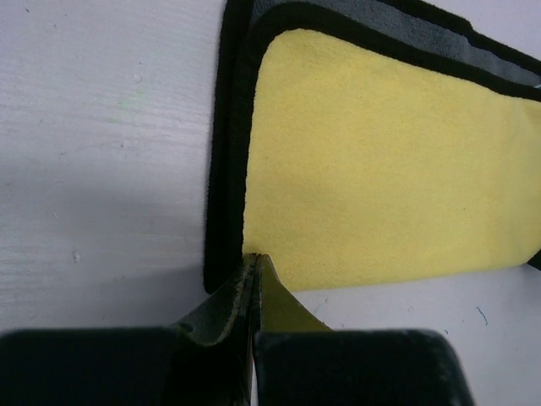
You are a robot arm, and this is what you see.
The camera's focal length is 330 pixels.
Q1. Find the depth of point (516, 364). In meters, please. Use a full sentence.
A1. Point (516, 364) lies at roughly 0.294m from the camera.

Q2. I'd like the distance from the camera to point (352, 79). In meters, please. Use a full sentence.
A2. From where the picture was taken, point (352, 79) is about 0.159m away.

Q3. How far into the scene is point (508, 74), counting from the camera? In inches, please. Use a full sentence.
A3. Point (508, 74) sits 8.6in from the camera.

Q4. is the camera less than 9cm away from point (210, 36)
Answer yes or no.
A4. No.

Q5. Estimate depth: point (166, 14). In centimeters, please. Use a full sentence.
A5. In this image, the depth of point (166, 14) is roughly 12.7cm.

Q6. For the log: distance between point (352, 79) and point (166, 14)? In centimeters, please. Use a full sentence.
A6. Point (352, 79) and point (166, 14) sit about 8.7cm from each other.

